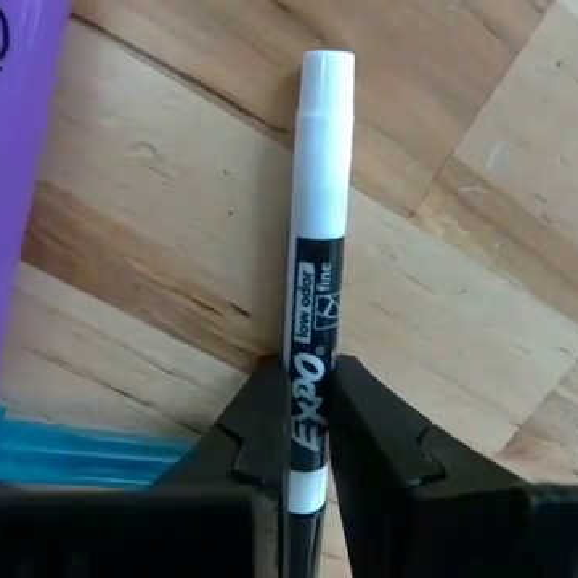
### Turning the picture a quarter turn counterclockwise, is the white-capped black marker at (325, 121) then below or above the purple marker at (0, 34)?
above

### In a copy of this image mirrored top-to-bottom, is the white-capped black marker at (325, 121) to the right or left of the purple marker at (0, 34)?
right

